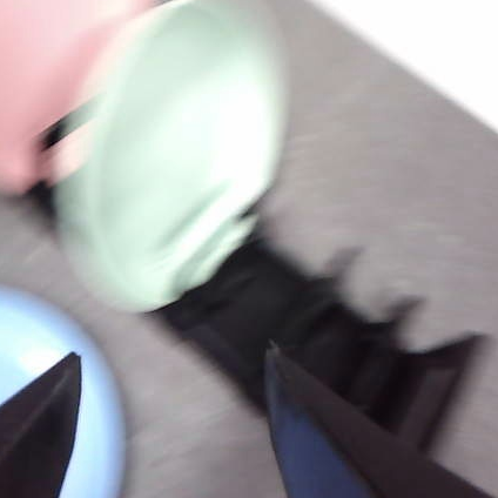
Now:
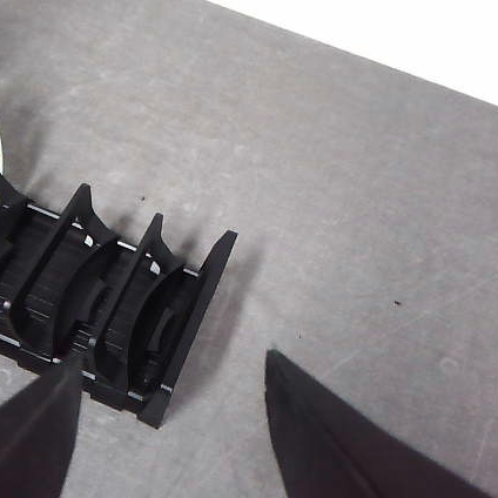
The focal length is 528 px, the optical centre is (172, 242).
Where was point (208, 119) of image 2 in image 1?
[423, 201]
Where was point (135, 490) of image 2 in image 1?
out of view
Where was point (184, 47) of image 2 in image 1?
[406, 124]
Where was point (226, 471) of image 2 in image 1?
out of view
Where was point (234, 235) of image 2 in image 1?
[486, 339]
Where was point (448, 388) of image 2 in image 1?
out of view
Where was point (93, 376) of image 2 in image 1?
hidden
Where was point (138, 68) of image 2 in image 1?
[363, 133]
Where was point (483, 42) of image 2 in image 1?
out of view
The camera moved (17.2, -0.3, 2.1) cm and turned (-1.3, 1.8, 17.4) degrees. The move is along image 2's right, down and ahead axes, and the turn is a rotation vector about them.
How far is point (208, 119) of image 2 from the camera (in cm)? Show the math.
In image 1: (423, 201)
Lens distortion: small
With the camera's turn undone = (423, 201) rotated by (1.3, -1.8, -17.4) degrees = (379, 120)
Disparity in x = 379 - 208 = 171 px
Pixels from centre = 379 - 172 = 207 px
Depth = (focal length · move right - pixels from centre · move ahead) / disparity = (528 · 17.2 - 207 · 2.1) / 171 = (9081.6 - 434.7) / 171 = 8646.9 / 171 = 50.6 cm
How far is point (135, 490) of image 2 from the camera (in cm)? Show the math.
In image 1: out of view, so can't triangulate
Estimated depth ≈ 33.2 cm
